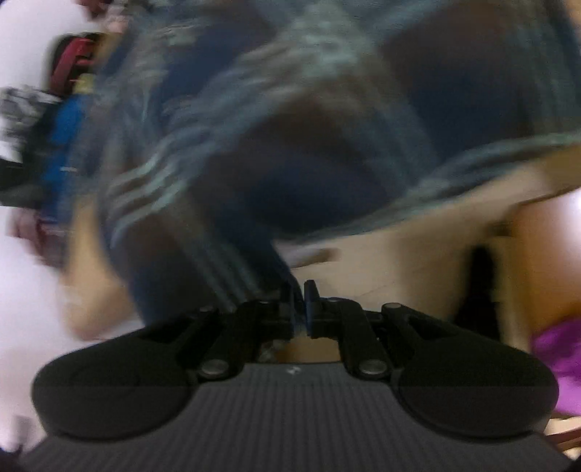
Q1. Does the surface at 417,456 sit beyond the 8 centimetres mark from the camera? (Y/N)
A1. N.

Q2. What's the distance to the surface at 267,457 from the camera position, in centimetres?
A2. 3.8 centimetres.

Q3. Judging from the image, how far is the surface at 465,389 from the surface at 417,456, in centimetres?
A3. 2.2 centimetres.

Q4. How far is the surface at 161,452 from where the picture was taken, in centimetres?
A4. 3.5 centimetres.

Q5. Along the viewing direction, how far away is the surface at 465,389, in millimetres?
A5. 48 millimetres.

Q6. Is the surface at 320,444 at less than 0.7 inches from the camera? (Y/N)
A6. N.

